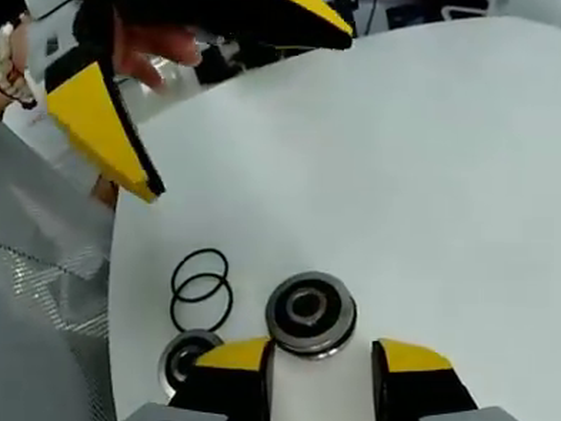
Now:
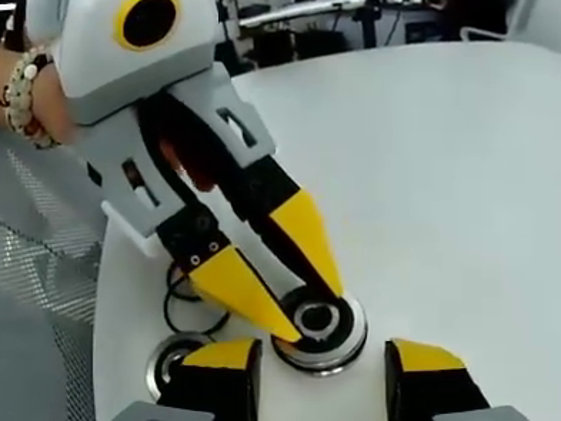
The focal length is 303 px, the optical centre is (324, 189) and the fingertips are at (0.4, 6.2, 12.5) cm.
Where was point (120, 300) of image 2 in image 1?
[129, 307]
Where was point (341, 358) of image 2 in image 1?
[333, 339]
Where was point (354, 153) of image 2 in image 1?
[339, 145]
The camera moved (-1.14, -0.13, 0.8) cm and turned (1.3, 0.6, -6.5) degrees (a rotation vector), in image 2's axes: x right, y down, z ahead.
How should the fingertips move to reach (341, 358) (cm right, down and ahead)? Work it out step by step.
In image 1: (333, 339)
Lens distortion: too large to triangulate
Estimated depth ≈ 10.6 cm
Right of the camera ≈ 0.7 cm
Down from the camera ≈ 6.6 cm
Offset = (right, down, depth) − fingertips = (0.7, 6.6, 10.6) − (0.4, 6.2, 12.5) = (0.3, 0.4, -1.9) cm
Between the fingers? yes
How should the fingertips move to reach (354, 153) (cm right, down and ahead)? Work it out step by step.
In image 1: (339, 145)
Lens distortion: small
Without the rotation = (339, 145) rotated by (-1.3, -0.6, 6.5) degrees = (340, 154)
Parallax in x = 340 − 354 = -14 px
Pixels from centre = 340 − 324 = 16 px
Depth = (focal length × move right − pixels from centre × move ahead) / parallax = (303 × (-1.14) − 16 × 0.8) / (-14) = (-345.42 − 12.8) / (-14) = -358.22 / (-14) = 25.6 cm
Right of the camera = (x − centre x) × depth / focal length = (354 − 324) × 25.6 / 303 = 2.5 cm
Down from the camera = (y − centre y) × depth / focal length = (153 − 189) × 25.6 / 303 = -3.0 cm
Offset = (right, down, depth) − fingertips = (2.5, -3.0, 25.6) − (0.4, 6.2, 12.5) = (2.1, -9.2, 13.1) cm
Between the fingers? no
